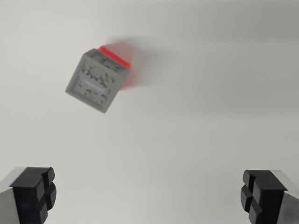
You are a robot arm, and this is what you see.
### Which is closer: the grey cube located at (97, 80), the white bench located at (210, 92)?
the grey cube

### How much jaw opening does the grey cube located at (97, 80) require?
5.5 centimeters

